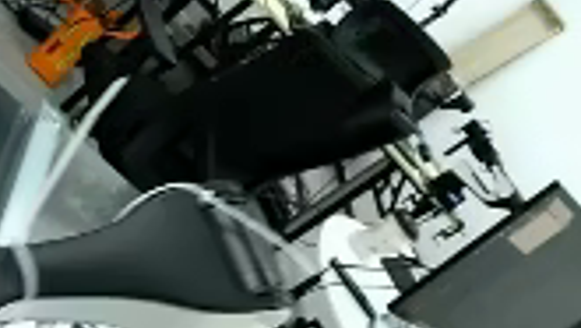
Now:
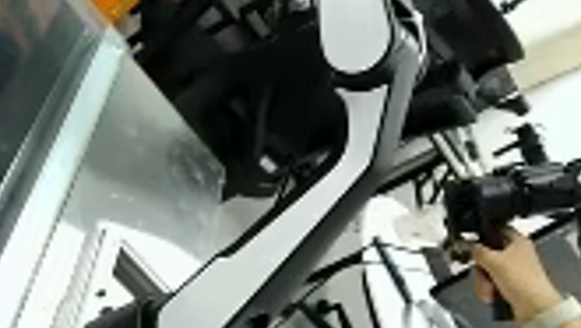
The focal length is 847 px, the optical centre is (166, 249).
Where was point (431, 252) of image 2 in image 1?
[392, 262]
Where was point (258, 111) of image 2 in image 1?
[206, 150]
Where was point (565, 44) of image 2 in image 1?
[503, 36]
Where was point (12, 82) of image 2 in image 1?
out of view
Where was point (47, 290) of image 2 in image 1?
out of view
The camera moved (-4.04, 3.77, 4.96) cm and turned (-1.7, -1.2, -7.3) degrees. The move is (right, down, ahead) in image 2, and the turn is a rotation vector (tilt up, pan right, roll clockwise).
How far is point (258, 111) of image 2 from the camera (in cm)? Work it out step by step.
In image 1: (206, 150)
Lens distortion: small
Without the rotation = (206, 150) rotated by (1.7, 1.2, 7.3) degrees = (238, 131)
Disparity in x = 238 - 258 = -20 px
Pixels from centre = 238 - 166 = 72 px
Depth = (focal length × move right - pixels from centre × move ahead) / disparity = (847 × (-4.04) - 72 × 4.96) / (-20) = (-3421.88 - 357.12) / (-20) = -3779 / (-20) = 188.9 cm
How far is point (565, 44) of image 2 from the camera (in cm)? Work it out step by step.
In image 1: (503, 36)
Lens distortion: small
Without the rotation = (503, 36) rotated by (1.7, 1.2, 7.3) degrees = (553, 54)
Disparity in x = 553 - 565 = -12 px
Pixels from centre = 553 - 166 = 387 px
Depth = (focal length × move right - pixels from centre × move ahead) / disparity = (847 × (-4.04) - 387 × 4.96) / (-12) = (-3421.88 - 1919.52) / (-12) = -5341.4 / (-12) = 445.1 cm
